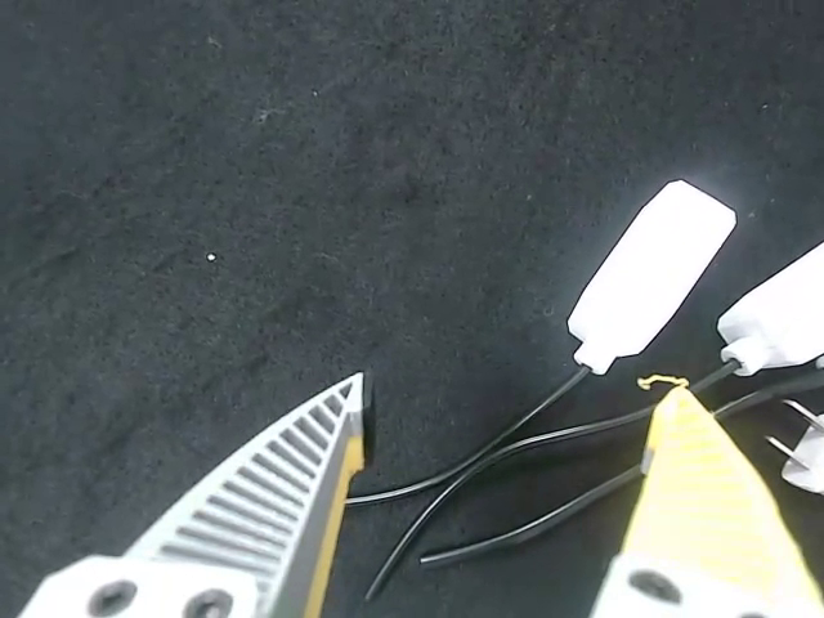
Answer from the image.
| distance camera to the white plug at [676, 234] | 0.162m |
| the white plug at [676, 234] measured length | 0.058m |
